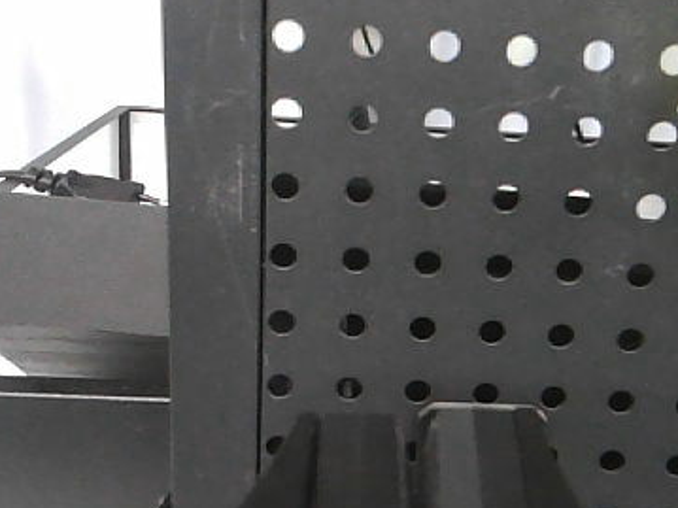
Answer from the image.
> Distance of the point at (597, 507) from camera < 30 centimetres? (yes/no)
Yes.
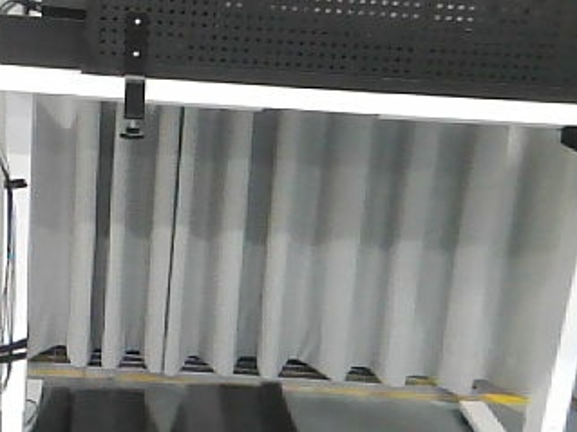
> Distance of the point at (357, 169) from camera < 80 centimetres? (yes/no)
No.
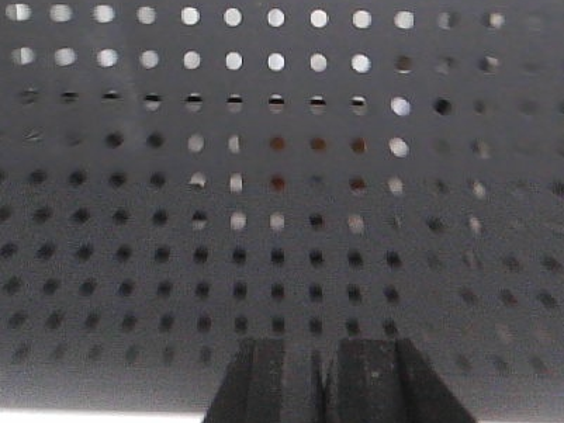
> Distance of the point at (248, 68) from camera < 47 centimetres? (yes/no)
Yes.
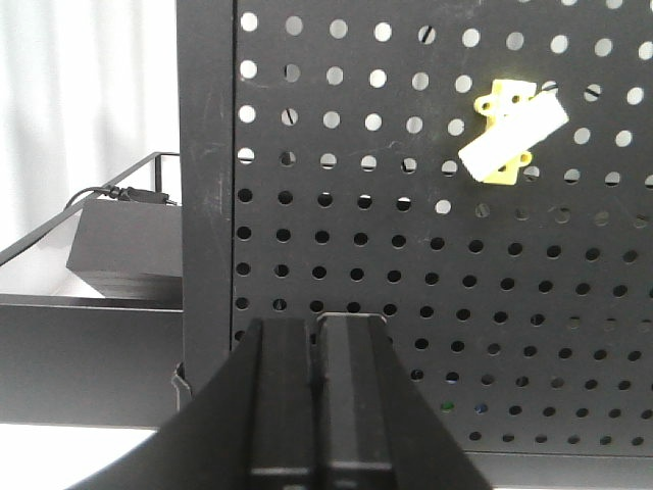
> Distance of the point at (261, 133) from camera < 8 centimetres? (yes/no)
No.
